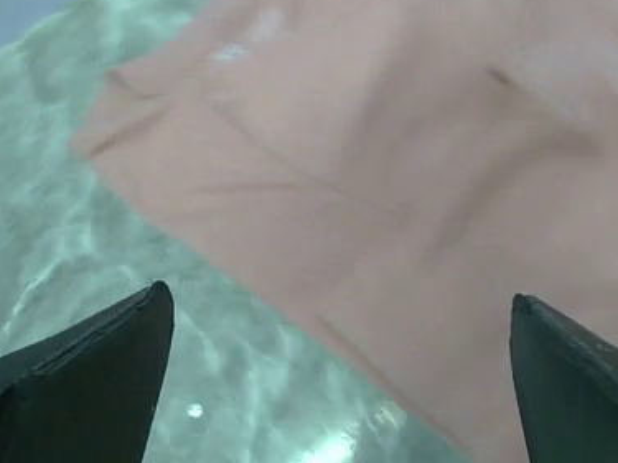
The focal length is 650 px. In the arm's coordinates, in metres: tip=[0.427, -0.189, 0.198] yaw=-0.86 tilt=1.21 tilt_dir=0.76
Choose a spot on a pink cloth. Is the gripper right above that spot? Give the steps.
Pink cloth: at (412, 126)
Going straight down, the gripper lands at: (408, 383)
Offset right in the image ≈ 0.004 m
Offset up in the image ≈ 0.141 m
Image right, in the arm's axes = (cos(yaw), sin(yaw)) = (cos(-0.86), sin(-0.86)) = (0.652, -0.758)
Image up, in the arm's axes = (-sin(yaw), cos(yaw)) = (0.758, 0.652)
Move = offset right × image right + offset up × image up = 0.004 × (0.652, -0.758) + 0.141 × (0.758, 0.652) = (0.109, 0.089) m
Goal = tip + move = (0.427, -0.189) + (0.109, 0.089) = (0.536, -0.100) m
Length of the move = √(0.109² + 0.089²) = 0.141 m
Lined up (within 0.02 m)? 0.141 ≥ 0.02, so no
